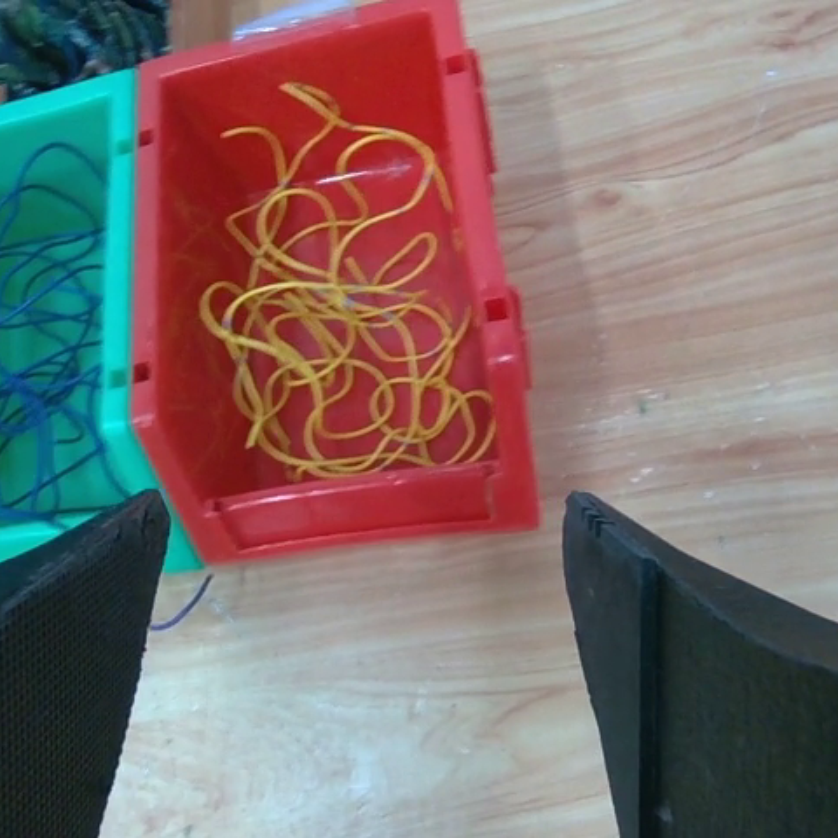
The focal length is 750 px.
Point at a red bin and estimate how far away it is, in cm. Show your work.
Pixel: (384, 53)
Edges: (133, 301), (501, 260)
Apparent size = sqrt((501 - 133)^2 + (301 - 260)^2) = 370 px
Real size: about 12.0 cm
Depth = focal length * real size / apparent size = 750 * 12.0 / 370 = 24.3 cm
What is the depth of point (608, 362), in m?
0.285
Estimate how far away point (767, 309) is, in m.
0.276
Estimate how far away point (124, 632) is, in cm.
12.4
